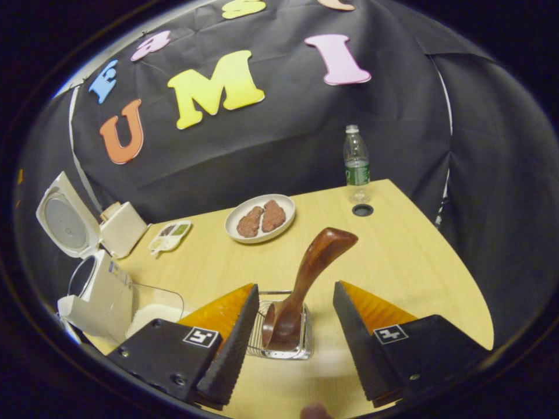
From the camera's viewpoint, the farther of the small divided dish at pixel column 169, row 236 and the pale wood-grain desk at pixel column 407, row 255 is the small divided dish.
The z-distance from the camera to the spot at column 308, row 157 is 24.2 inches.
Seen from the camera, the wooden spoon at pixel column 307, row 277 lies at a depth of 5.7 inches.
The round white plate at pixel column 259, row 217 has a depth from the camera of 20.2 inches.
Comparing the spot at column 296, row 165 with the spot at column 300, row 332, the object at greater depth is the spot at column 296, row 165.
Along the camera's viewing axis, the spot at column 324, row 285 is 10.8 inches out.
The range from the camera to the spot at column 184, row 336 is 2.5 inches.
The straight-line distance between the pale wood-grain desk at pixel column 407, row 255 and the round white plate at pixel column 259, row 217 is 15.0 inches.
